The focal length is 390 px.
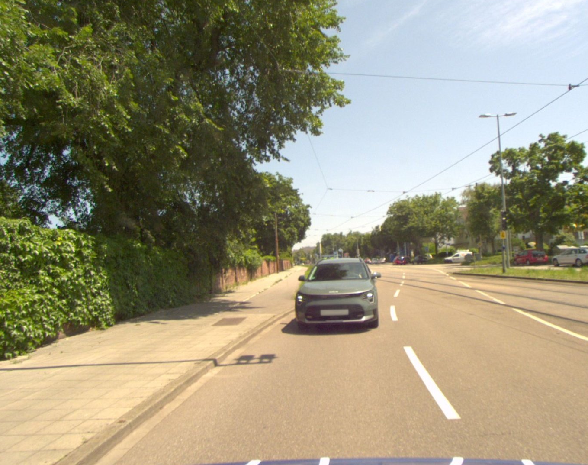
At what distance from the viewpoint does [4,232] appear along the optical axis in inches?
271

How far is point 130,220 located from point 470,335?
440 inches

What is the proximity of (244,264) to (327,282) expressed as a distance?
1981cm

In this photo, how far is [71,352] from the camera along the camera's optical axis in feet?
25.3

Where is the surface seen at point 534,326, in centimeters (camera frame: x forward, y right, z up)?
(809, 532, -206)

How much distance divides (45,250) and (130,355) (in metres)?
2.56

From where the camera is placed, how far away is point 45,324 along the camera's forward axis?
7811 mm

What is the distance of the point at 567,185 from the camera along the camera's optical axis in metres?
32.9

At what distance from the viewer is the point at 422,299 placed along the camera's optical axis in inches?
558

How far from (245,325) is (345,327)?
259 centimetres

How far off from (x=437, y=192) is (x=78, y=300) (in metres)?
65.3

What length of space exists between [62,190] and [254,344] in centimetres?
1511

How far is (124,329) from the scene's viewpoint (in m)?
10.2

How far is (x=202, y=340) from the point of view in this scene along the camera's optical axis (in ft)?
27.1

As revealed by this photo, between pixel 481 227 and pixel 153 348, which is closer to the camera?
pixel 153 348

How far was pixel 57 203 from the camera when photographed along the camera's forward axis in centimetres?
1988

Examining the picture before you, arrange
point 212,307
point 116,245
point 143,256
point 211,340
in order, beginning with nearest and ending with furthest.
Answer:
point 211,340, point 116,245, point 143,256, point 212,307

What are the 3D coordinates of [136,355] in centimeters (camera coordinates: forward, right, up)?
(726, -281, -224)

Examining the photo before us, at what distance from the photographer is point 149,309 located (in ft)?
40.6

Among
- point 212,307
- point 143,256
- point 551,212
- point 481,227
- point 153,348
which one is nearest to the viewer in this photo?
point 153,348

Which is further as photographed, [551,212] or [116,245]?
[551,212]

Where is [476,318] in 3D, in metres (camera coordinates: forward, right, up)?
(9.50, 4.66, -2.18)
